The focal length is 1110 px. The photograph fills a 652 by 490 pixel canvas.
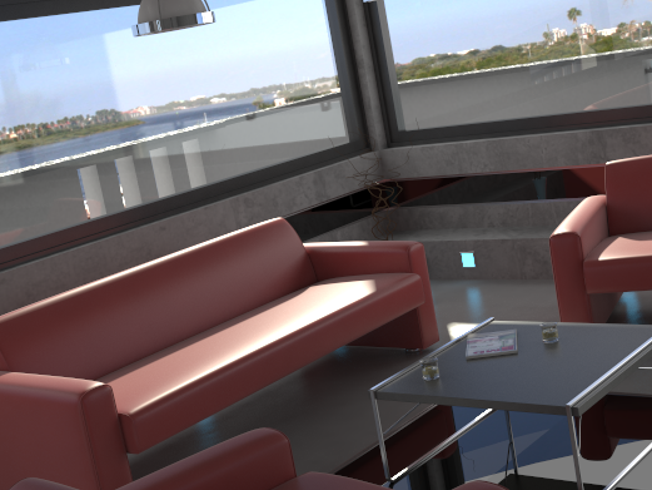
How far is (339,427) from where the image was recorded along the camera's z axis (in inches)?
221

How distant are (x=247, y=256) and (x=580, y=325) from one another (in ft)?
7.15

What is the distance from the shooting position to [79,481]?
4754 mm

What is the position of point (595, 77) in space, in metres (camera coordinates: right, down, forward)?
(1.89, -1.18, 7.80)

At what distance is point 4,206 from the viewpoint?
6.41 m

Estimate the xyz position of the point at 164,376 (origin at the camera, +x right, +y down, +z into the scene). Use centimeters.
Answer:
(-75, 61, 519)

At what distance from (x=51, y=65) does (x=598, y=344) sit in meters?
3.71

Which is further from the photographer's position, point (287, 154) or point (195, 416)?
point (287, 154)

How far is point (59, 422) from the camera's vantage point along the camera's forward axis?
4.74 meters

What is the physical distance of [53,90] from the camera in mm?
6684

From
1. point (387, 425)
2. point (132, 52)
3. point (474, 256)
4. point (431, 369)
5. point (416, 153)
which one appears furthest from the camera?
point (416, 153)

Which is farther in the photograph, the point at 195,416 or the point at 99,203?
the point at 99,203

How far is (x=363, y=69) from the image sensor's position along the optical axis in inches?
346

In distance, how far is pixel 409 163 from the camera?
8749 millimetres

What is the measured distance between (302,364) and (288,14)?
142 inches

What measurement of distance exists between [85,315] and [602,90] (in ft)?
13.4

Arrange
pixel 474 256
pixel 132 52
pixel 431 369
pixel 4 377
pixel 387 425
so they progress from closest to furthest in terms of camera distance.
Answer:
pixel 431 369, pixel 4 377, pixel 387 425, pixel 132 52, pixel 474 256

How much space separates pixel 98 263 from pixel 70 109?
3.14 feet

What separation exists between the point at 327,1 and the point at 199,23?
12.5 feet

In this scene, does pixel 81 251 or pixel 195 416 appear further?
pixel 81 251

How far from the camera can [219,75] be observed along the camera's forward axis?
776 cm

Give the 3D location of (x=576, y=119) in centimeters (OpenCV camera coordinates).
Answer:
(179, -89, 791)

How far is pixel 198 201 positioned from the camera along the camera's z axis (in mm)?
7507
